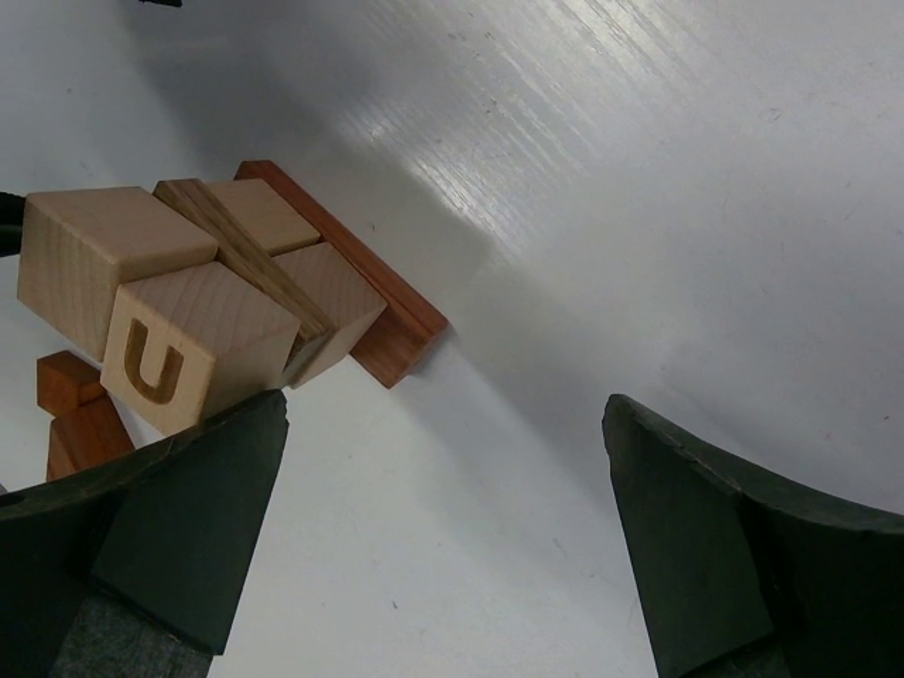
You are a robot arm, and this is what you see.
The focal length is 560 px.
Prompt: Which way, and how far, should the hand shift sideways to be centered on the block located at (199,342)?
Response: 51 mm to the left

